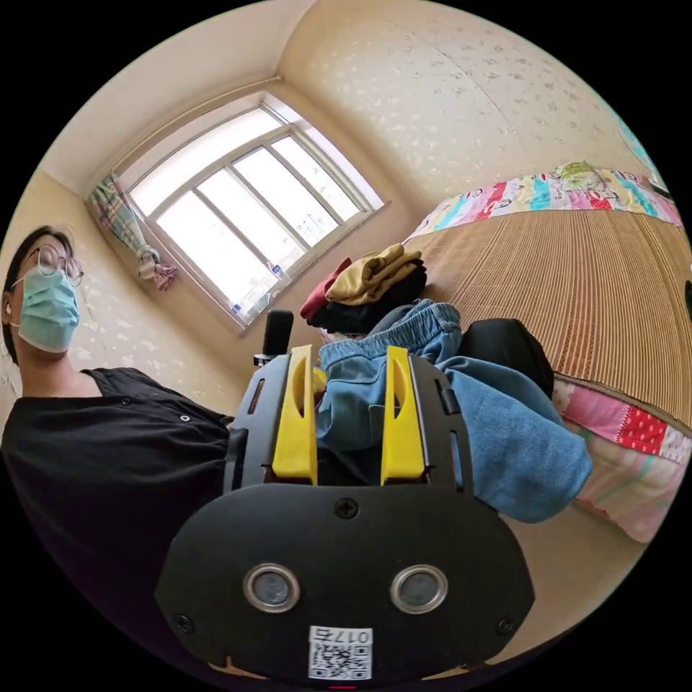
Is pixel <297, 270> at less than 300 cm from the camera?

Yep

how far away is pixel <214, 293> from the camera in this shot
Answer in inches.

Roughly 57.6 in.

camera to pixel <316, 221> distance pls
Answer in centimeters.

It's 175.6 cm away.

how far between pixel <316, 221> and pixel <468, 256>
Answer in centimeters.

It comes to 162.4 cm.

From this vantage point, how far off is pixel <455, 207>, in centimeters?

119.4 cm.

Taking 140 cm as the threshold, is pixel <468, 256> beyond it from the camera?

Nope

